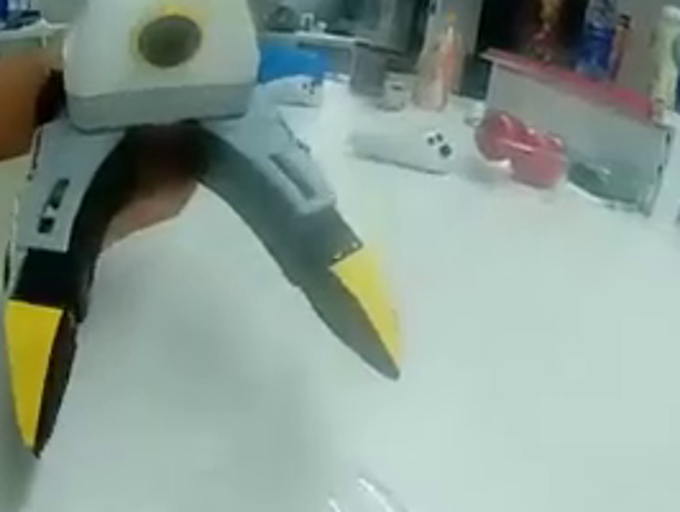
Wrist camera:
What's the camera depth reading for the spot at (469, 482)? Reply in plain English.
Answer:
The depth of the spot at (469, 482) is 8.0 inches.
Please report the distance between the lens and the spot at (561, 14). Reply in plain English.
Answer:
The spot at (561, 14) has a depth from the camera of 42.4 inches.
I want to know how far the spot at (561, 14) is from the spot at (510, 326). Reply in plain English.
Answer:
The straight-line distance between the spot at (561, 14) and the spot at (510, 326) is 41.0 inches.
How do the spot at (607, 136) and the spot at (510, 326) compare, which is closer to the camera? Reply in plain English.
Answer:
Comparing the spot at (607, 136) and the spot at (510, 326), the smaller distance from the camera belongs to the spot at (510, 326).
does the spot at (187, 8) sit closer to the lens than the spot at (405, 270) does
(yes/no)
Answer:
yes
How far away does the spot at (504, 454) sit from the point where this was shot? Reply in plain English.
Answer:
The estimated depth of the spot at (504, 454) from the camera is 8.8 inches.
